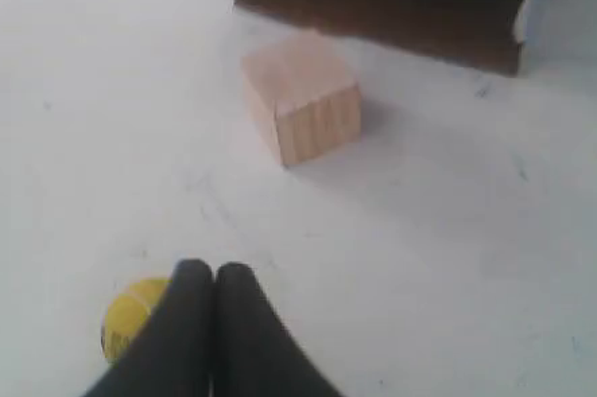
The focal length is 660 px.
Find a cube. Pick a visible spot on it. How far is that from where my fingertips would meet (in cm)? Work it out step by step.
Where the fingertips would meet: pixel (210, 312), depth ≈ 12.0 cm
Cube: pixel (301, 86), depth ≈ 42.2 cm
Forward = object depth - fingertip depth = 42.2 - 12.0 = 30.2 cm
Right of the fingertips ≈ 5.6 cm
Down from the fingertips ≈ -6.3 cm
Straight-line distance = √(forward² + right² + down²) = √(30.2² + 5.6² + (-6.3)²) = 31.4 cm
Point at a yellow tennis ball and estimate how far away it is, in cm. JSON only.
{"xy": [130, 311], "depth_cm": 35.6}
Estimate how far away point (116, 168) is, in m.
0.482
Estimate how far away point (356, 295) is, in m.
0.394
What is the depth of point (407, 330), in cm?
37.7
